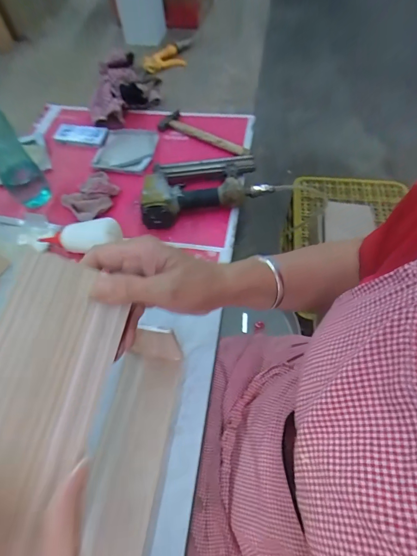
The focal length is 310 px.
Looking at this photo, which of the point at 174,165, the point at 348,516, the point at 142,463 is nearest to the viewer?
the point at 348,516

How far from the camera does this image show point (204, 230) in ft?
2.00

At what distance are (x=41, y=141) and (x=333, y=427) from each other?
83.9 centimetres

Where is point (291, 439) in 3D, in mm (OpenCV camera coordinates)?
(104, 201, 390)

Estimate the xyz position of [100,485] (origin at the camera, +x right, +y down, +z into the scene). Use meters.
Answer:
(-0.130, 0.251, 0.378)

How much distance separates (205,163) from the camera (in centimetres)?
65.6

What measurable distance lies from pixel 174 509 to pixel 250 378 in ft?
0.68

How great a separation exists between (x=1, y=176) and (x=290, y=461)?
0.70 meters

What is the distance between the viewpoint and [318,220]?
0.89m

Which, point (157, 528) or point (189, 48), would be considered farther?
point (189, 48)

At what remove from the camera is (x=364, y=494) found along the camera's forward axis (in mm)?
189

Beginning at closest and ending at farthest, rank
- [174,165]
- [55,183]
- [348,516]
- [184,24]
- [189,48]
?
[348,516] < [174,165] < [55,183] < [189,48] < [184,24]

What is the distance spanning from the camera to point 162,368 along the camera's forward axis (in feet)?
1.48

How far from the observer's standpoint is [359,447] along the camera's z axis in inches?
8.18

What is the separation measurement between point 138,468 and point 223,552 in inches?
6.26

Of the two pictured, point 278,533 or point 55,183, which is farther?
point 55,183

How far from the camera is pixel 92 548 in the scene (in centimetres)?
35.5

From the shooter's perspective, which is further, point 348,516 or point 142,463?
point 142,463

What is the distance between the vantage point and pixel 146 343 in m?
0.44

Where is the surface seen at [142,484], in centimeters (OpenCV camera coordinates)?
(-8.2, 25.5, 38.7)

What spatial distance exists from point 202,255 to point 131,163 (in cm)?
32.4

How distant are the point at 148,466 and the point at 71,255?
0.38 m

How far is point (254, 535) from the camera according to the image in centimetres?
37.0
